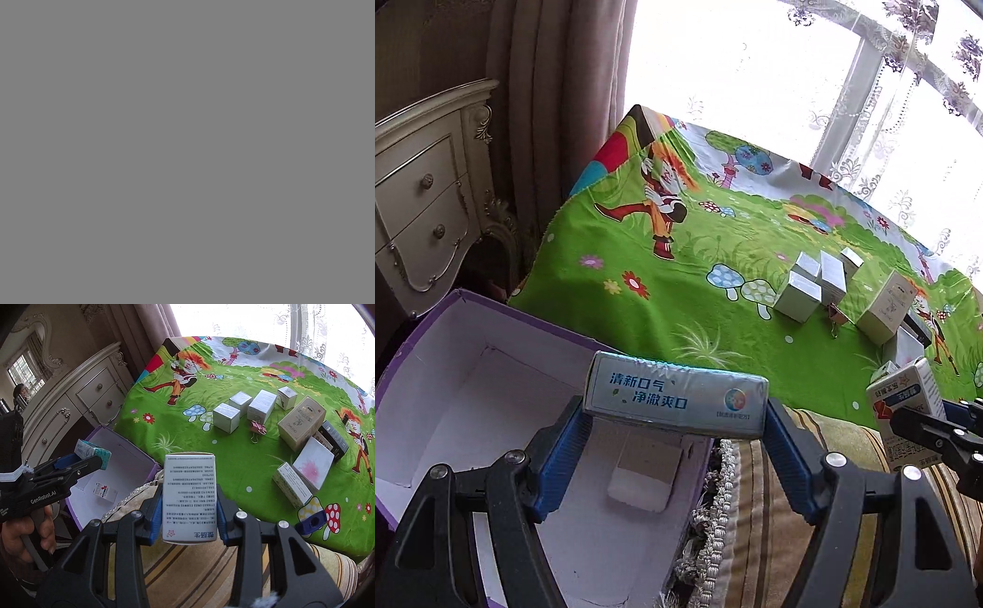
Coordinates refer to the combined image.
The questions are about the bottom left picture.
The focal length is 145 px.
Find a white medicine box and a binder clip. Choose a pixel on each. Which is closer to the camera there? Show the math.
White medicine box: at (189, 496), depth ≈ 9.8 cm
Binder clip: at (258, 429), depth ≈ 24.9 cm
Depths: 9.8 < 24.9
Closer: white medicine box
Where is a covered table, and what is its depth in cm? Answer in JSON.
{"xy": [187, 435], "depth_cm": 30.1}
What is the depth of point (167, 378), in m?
0.42
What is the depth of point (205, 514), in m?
0.09
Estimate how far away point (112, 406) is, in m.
0.66
